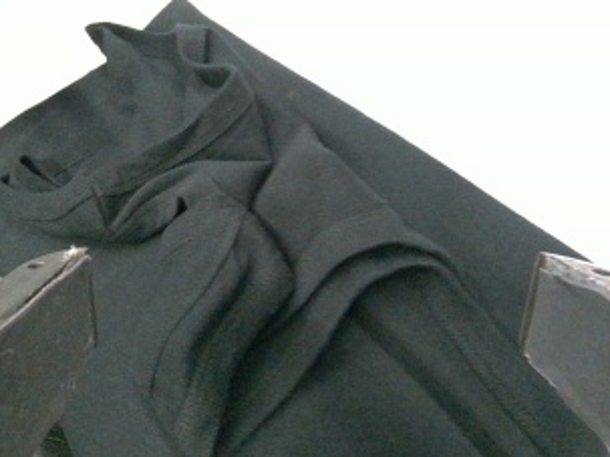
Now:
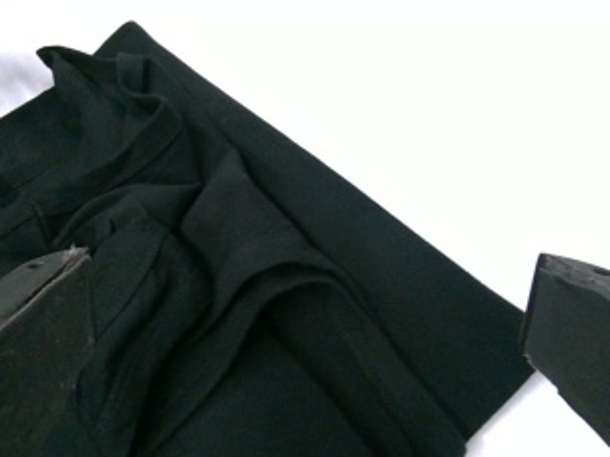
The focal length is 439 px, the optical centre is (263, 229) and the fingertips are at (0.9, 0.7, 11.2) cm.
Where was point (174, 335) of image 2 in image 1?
[255, 323]
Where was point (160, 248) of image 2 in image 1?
[240, 227]
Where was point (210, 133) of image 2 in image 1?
[278, 108]
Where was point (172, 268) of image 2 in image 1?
[253, 250]
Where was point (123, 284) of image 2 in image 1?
[201, 267]
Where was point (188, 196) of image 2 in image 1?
[260, 173]
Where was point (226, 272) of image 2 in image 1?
[313, 255]
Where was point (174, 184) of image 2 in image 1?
[244, 160]
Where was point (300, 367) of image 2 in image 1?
[397, 360]
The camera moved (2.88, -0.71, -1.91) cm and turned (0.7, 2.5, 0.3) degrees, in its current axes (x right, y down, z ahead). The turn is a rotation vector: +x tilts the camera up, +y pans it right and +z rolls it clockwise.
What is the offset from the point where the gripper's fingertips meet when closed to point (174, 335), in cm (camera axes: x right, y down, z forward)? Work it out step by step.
Same point in image 1: (255, 323)
Lens distortion: small
Without the rotation = (255, 323) rotated by (-0.7, -2.5, -0.3) degrees = (236, 329)
Disparity in x = 236 - 174 = 62 px
Pixels from centre = 236 - 263 = -27 px
Depth = (focal length * move right - pixels from centre * move ahead) / disparity = (439 * 2.88 - (-27) * (-1.91)) / 62 = (1264.32 - 51.57) / 62 = 1212.75 / 62 = 19.6 cm
Right of the camera = (x - centre x) * depth / focal length = (174 - 263) * 19.6 / 439 = -4.0 cm
Down from the camera = (y - centre y) * depth / focal length = (335 - 229) * 19.6 / 439 = 4.7 cm
From the fingertips = (right, down, depth) - fingertips = (-4.0, 4.7, 19.6) - (0.9, 0.7, 11.2) = (-4.9, 4.0, 8.4) cm
Between the fingers? no
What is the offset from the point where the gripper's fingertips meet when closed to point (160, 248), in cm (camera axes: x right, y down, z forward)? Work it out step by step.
Same point in image 1: (240, 227)
Lens distortion: small
Without the rotation = (240, 227) rotated by (-0.7, -2.5, -0.3) degrees = (221, 233)
Disparity in x = 221 - 160 = 61 px
Pixels from centre = 221 - 263 = -42 px
Depth = (focal length * move right - pixels from centre * move ahead) / disparity = (439 * 2.88 - (-42) * (-1.91)) / 61 = (1264.32 - 80.22) / 61 = 1184.1 / 61 = 19.4 cm
Right of the camera = (x - centre x) * depth / focal length = (160 - 263) * 19.4 / 439 = -4.6 cm
Down from the camera = (y - centre y) * depth / focal length = (248 - 229) * 19.4 / 439 = 0.8 cm
From the fingertips = (right, down, depth) - fingertips = (-4.6, 0.8, 19.4) - (0.9, 0.7, 11.2) = (-5.5, 0.1, 8.2) cm
Between the fingers? no
